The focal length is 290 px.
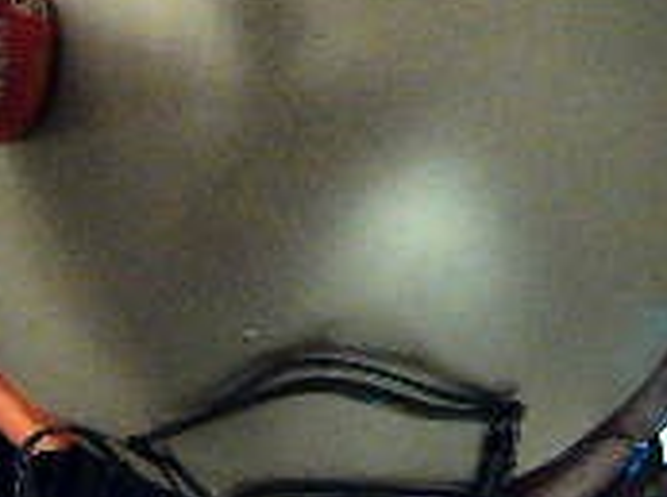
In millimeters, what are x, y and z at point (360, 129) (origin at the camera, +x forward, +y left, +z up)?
(63, -7, 26)

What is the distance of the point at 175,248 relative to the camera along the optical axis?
3.12 inches

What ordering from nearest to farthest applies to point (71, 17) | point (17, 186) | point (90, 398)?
point (71, 17) < point (17, 186) < point (90, 398)

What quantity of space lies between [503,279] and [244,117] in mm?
80

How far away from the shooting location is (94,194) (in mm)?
75

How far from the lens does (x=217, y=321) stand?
0.288 ft

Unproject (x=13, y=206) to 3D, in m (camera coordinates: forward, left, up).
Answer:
(0.080, 0.142, 0.009)

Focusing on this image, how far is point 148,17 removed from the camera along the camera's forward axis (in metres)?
0.051

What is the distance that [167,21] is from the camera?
52 millimetres

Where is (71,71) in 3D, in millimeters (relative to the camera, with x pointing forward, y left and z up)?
(58, 86, 56)

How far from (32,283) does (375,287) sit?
15.3 cm

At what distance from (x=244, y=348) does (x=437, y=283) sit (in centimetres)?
6.0

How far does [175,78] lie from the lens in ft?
0.192

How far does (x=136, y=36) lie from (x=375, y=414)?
0.146m

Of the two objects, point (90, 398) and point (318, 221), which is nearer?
point (318, 221)

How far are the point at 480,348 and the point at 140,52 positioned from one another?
0.432 feet

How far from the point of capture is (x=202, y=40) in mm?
54

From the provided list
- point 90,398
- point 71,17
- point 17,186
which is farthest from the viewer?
point 90,398

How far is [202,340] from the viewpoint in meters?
0.092

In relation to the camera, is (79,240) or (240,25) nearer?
(240,25)

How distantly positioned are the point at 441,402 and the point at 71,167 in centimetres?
14.4

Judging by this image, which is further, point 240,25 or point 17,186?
point 17,186

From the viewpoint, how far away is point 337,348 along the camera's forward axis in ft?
0.282
